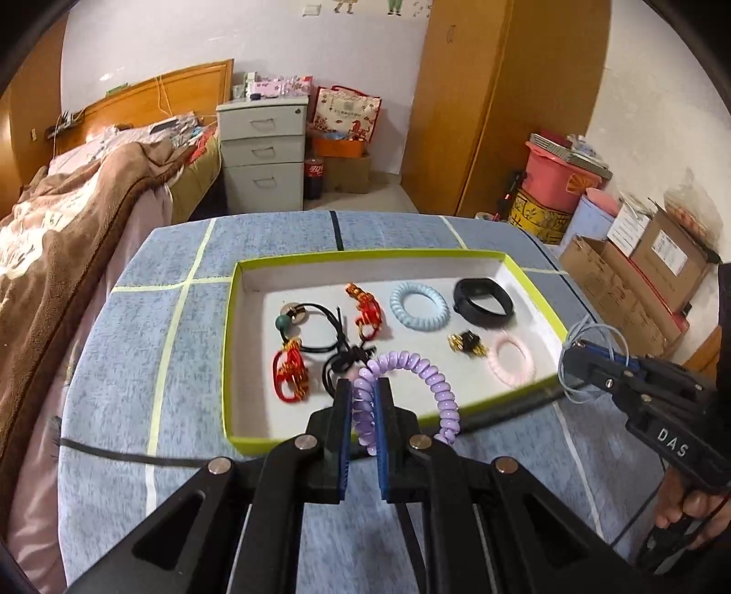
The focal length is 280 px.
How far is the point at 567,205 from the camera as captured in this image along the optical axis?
800mm

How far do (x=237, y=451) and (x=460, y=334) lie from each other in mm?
186

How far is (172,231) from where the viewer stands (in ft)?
0.94

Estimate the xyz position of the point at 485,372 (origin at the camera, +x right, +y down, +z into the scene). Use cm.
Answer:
(10.0, 4.7, 20.7)

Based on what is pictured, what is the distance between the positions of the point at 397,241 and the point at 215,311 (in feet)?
0.68

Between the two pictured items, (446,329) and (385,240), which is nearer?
(446,329)

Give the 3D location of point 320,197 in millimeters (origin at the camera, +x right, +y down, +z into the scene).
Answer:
(-222, -645, 1447)

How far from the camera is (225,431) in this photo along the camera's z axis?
0.406 ft

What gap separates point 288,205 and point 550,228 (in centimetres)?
117.9

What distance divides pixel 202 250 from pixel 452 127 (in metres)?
1.12

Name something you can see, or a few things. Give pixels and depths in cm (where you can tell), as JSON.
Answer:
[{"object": "blue coil tie", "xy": [418, 305]}, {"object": "bed", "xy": [55, 220]}, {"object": "purple coil hair tie", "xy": [425, 373]}, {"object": "black band", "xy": [482, 302]}, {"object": "pink coil tie", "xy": [512, 359]}, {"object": "blue patterned cloth", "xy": [137, 347], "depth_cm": 17.8}]

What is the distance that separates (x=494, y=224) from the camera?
0.39m

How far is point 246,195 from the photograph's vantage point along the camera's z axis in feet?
3.85

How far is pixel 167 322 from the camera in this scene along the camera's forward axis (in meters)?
0.20

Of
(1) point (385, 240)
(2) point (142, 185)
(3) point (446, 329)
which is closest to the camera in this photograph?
(3) point (446, 329)

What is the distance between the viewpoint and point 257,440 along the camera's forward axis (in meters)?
0.12

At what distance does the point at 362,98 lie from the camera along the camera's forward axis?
1154 mm

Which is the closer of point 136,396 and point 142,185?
point 136,396
